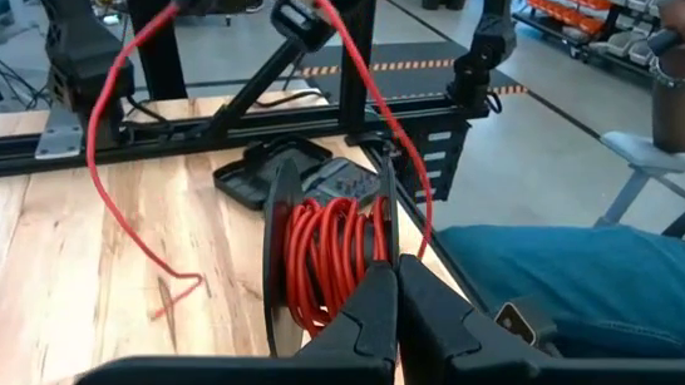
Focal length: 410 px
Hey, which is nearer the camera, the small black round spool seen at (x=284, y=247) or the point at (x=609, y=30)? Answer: The small black round spool seen at (x=284, y=247).
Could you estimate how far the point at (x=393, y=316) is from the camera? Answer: 0.070 meters.
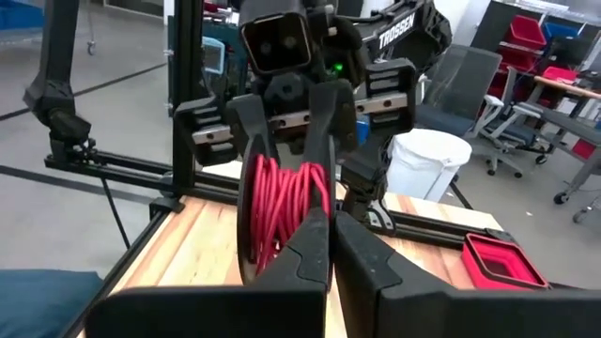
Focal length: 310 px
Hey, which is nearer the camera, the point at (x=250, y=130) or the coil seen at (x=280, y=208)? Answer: The coil seen at (x=280, y=208).
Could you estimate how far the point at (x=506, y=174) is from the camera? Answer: 3.238 meters.
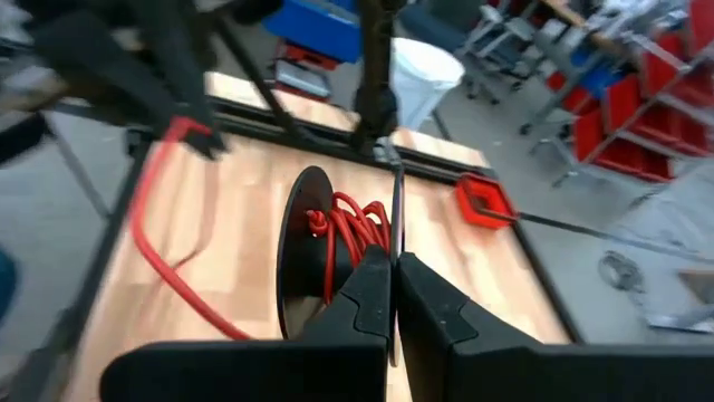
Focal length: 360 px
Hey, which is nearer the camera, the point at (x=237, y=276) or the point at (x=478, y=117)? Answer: The point at (x=237, y=276).
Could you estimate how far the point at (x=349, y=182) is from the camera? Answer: 0.687 meters.
